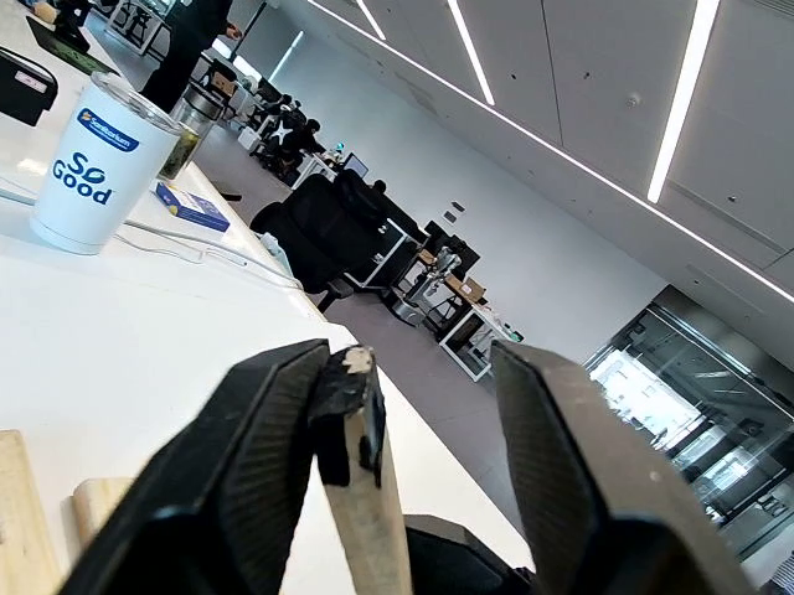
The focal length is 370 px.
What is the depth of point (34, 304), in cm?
31.2
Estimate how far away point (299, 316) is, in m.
0.670
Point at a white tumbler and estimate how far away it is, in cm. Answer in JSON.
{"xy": [93, 167], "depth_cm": 35.9}
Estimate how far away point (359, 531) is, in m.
0.078
